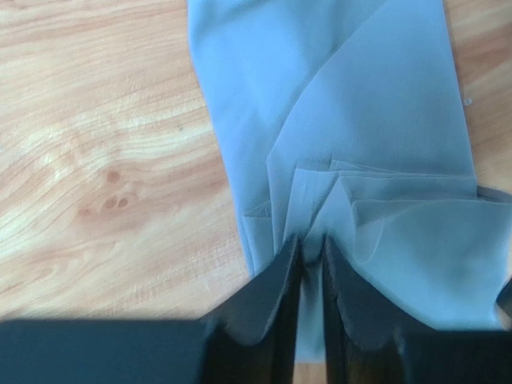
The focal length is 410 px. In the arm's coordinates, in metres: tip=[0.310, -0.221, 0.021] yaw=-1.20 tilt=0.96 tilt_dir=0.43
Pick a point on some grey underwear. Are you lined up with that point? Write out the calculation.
Grey underwear: pixel (360, 95)
Where the gripper would land, going straight down: (315, 235)
Gap right in the picture: about 0.018 m
Gap up in the picture: about 0.054 m
Picture right, in the arm's axes = (cos(yaw), sin(yaw)) = (cos(-1.20), sin(-1.20)) = (0.362, -0.932)
Picture up, in the arm's axes = (-sin(yaw), cos(yaw)) = (0.932, 0.362)
Move = gap right * picture right + gap up * picture up = 0.018 * (0.362, -0.932) + 0.054 * (0.932, 0.362) = (0.057, 0.003) m
New position = tip + move = (0.310, -0.221) + (0.057, 0.003) = (0.367, -0.218) m
Length of the move = sqrt(0.057^2 + 0.003^2) = 0.057 m
Lined up (within 0.02 m)? 0.057 >= 0.02, so no
